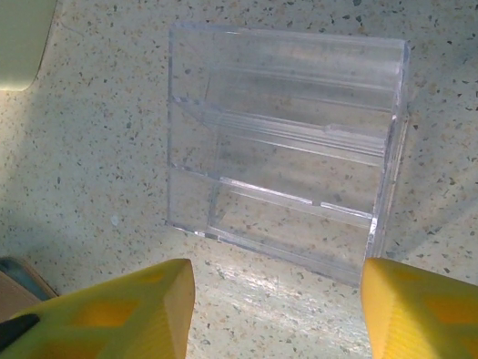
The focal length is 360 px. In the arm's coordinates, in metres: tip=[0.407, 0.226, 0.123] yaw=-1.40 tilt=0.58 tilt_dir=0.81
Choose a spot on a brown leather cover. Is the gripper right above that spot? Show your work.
Brown leather cover: at (4, 297)
Spot straight below the gripper: (349, 206)
Error right in the image ~ -0.299 m
Error up in the image ~ -0.097 m
Image right, in the arm's axes = (cos(yaw), sin(yaw)) = (cos(-1.40), sin(-1.40)) = (0.170, -0.985)
Image up, in the arm's axes = (-sin(yaw), cos(yaw)) = (0.985, 0.170)
Move = error right * image right + error up * image up = -0.299 * (0.170, -0.985) + (-0.097) * (0.985, 0.170) = (-0.146, 0.278) m
Target = tip + move = (0.407, 0.226) + (-0.146, 0.278) = (0.261, 0.504) m
Length of the move = sqrt((-0.146)**2 + 0.278**2) = 0.314 m
Lined up (within 0.02 m)? 0.314 >= 0.02, so no
